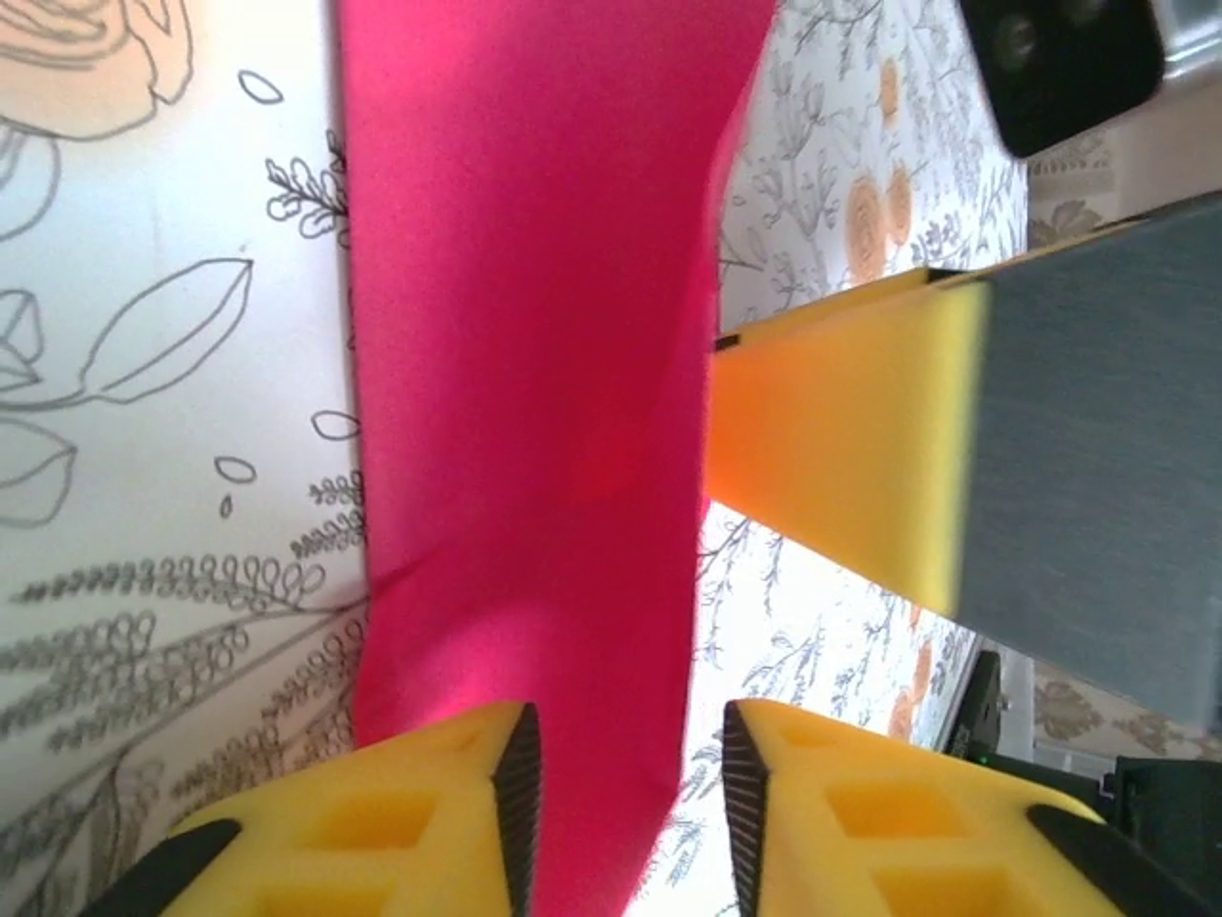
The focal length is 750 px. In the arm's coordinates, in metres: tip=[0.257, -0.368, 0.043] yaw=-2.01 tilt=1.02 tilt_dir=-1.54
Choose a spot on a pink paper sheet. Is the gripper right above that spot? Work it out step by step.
Pink paper sheet: at (541, 144)
Going straight down, the gripper lands at: (515, 700)
Error right in the image: about 0.003 m
Error up in the image: about 0.078 m
Image right, in the arm's axes = (cos(yaw), sin(yaw)) = (cos(-2.01), sin(-2.01)) = (-0.425, -0.905)
Image up, in the arm's axes = (-sin(yaw), cos(yaw)) = (0.905, -0.425)
Move = error right * image right + error up * image up = 0.003 * (-0.425, -0.905) + 0.078 * (0.905, -0.425) = (0.069, -0.036) m
Target = tip + move = (0.257, -0.368) + (0.069, -0.036) = (0.326, -0.404) m
Distance to move = sqrt(0.069^2 + (-0.036)^2) = 0.078 m
Lined up (within 0.02 m)? 0.078 >= 0.02, so no
